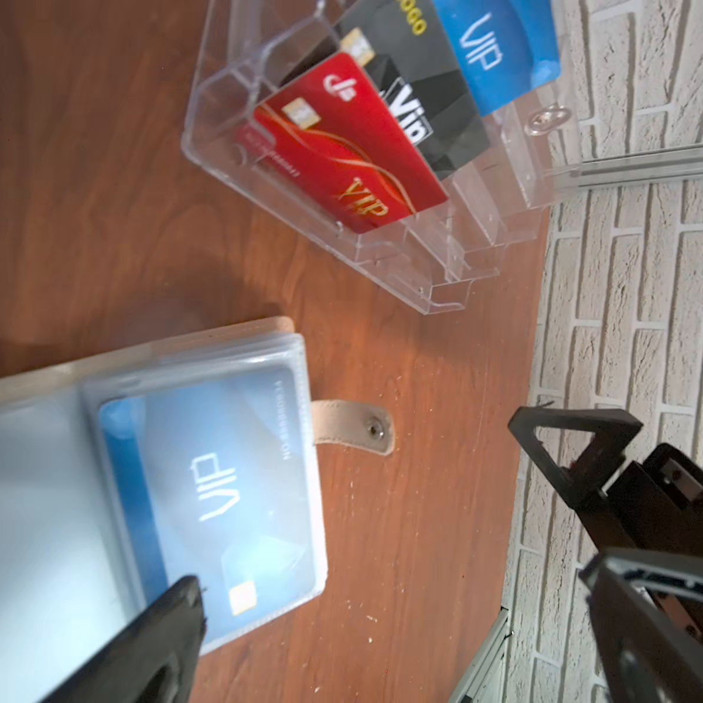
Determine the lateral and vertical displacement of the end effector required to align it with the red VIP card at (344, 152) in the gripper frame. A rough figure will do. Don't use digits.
Left twenty-two millimetres, up eighty-seven millimetres.
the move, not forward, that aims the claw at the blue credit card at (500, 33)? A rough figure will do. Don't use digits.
Right thirty-eight millimetres, up one hundred twenty-four millimetres.
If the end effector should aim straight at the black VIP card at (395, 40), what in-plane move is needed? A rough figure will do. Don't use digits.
Left one millimetre, up one hundred nineteen millimetres.
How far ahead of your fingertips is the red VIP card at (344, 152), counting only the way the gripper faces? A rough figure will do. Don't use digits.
One hundred fourteen millimetres.
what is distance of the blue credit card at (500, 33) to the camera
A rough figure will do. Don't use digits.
One hundred forty-eight millimetres.
